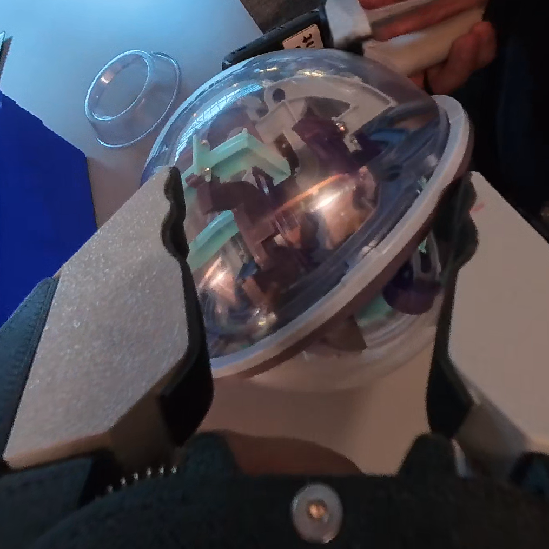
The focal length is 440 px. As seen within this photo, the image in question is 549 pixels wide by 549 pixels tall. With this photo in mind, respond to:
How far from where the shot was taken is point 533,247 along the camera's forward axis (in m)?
0.090

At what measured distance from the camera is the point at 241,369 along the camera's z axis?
150mm

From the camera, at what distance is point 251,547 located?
2.07 inches

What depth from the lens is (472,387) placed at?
6.8 cm

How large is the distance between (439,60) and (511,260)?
169 millimetres

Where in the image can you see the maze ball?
(309, 211)

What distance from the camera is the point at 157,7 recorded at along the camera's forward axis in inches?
18.23

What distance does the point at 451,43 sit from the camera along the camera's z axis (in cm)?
20.5

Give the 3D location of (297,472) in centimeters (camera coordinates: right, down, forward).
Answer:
(1.6, 11.1, 27.2)

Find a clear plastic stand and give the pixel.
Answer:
[132, 99]

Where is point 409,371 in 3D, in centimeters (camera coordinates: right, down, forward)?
(7.8, 5.4, 25.2)

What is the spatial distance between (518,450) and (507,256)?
0.042 meters

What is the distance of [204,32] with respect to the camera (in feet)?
1.356

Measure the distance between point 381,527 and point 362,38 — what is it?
18.5cm

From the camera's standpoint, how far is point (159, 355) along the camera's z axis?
7.7cm
